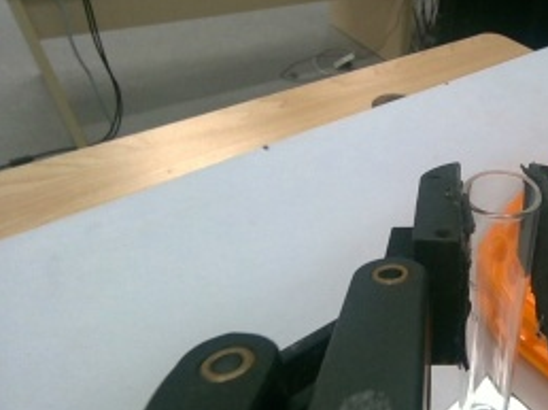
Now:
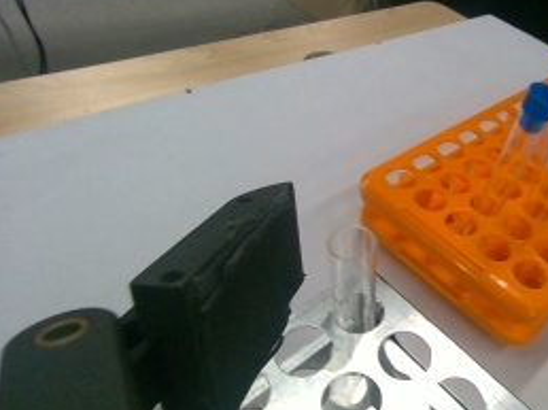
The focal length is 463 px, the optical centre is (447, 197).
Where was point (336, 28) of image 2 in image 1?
[401, 68]
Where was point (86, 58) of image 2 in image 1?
[155, 95]
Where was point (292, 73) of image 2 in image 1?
[364, 122]
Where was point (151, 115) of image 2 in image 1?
[232, 176]
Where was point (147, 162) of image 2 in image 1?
[231, 228]
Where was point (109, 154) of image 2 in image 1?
[194, 220]
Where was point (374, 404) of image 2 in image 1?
out of view
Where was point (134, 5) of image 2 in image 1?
[197, 42]
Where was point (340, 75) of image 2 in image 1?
[412, 121]
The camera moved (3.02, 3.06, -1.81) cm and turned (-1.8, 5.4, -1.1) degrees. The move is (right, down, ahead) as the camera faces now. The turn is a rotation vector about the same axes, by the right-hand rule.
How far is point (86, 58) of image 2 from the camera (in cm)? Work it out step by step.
Same point in image 1: (155, 95)
Lens distortion: small
Corrected for the turn = (155, 95) rotated by (1.8, -5.4, 1.1) degrees = (90, 66)
Parallax in y = 66 - 58 = 8 px, too small to triangulate
Depth by eye ≈ 147.2 cm
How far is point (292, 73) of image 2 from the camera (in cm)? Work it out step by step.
Same point in image 1: (364, 122)
Lens distortion: small
Corrected for the turn = (364, 122) rotated by (1.8, -5.4, 1.1) degrees = (319, 103)
Parallax in y = 103 - 73 = 30 px
Pixels from centre = 103 - 197 = -94 px
Depth = (focal length * move down - pixels from centre * move ahead) / parallax = (463 * 3.06 - (-94) * (-1.81)) / 30 = (1416.78 - 170.14) / 30 = 1246.64 / 30 = 41.6 cm
